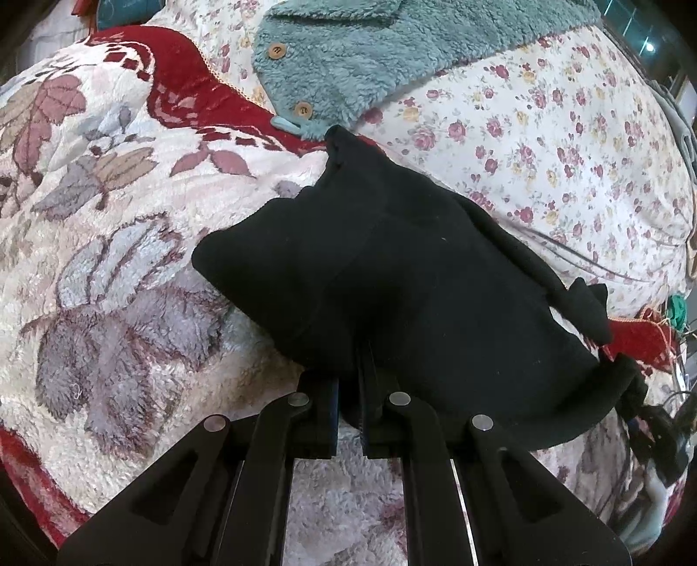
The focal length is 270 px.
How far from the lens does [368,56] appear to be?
0.825 ft

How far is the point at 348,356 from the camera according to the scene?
0.329 ft

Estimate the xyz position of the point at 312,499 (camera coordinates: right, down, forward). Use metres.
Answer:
(-0.013, 0.088, 0.084)

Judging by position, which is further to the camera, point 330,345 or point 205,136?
point 205,136

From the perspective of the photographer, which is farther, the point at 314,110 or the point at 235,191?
the point at 314,110

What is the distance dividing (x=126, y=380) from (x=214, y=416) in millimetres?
44

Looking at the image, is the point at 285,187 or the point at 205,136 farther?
the point at 205,136

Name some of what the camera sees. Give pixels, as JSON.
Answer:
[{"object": "fleece blanket", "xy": [113, 244]}, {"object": "floral sheet", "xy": [566, 139]}, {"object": "black pants", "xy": [392, 279]}]

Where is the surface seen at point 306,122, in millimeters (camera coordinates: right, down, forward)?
(-49, -206, 295)

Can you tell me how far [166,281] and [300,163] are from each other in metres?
0.14

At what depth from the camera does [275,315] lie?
0.331ft

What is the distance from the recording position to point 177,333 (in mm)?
92

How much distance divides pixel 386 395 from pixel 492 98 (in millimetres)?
411

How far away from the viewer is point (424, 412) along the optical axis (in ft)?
0.23

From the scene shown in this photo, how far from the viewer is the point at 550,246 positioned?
1.098 feet

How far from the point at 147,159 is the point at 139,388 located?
200 mm

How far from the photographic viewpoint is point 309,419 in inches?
2.92

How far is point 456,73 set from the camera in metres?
0.27
